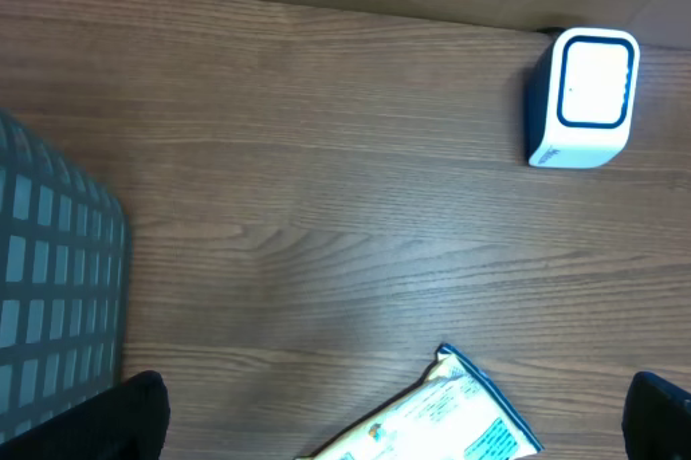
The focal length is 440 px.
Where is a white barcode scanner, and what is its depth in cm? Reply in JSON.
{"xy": [578, 107], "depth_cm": 42.1}
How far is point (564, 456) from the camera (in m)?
0.450
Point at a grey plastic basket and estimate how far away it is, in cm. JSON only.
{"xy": [42, 220], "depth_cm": 26.8}
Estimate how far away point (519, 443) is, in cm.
41.1
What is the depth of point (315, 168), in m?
0.462
